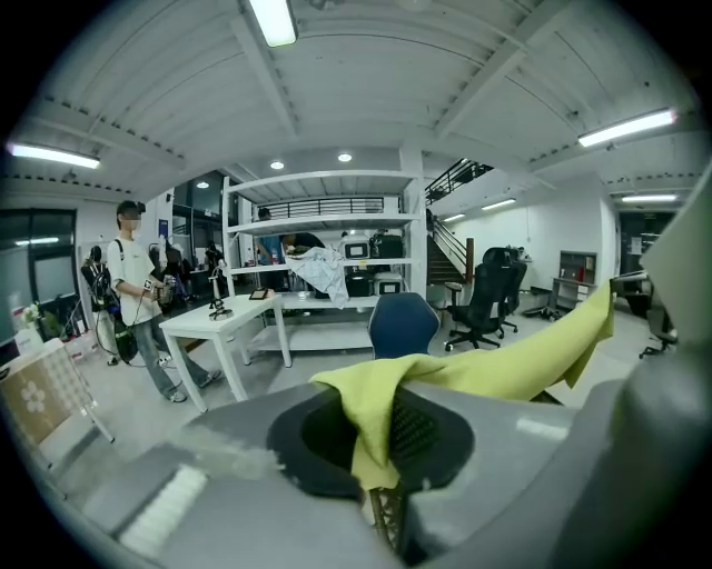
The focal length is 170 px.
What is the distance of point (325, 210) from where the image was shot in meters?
7.026

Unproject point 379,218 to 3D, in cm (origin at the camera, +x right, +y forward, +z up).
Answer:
(16.4, 145.2, 65.6)

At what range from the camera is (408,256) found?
1930 mm

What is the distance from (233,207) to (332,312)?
7.002 meters

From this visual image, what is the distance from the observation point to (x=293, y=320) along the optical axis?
2.180 metres

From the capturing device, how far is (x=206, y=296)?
3606mm

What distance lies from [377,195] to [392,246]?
814 millimetres

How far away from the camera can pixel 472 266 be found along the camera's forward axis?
3.988m

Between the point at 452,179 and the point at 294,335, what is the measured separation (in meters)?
5.977

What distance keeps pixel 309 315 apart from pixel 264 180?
170.9 centimetres

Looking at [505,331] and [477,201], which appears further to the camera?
[477,201]

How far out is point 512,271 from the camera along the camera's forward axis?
122.2 centimetres

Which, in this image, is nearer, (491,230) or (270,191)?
(270,191)

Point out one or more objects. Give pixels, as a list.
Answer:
- tablecloth (502, 361)

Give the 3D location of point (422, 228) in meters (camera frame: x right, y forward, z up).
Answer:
(0.717, 1.870, 0.740)

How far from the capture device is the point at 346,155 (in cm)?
509.2

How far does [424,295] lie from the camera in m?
2.060

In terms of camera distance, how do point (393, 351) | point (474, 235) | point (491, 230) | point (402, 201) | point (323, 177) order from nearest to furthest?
point (393, 351)
point (323, 177)
point (402, 201)
point (491, 230)
point (474, 235)
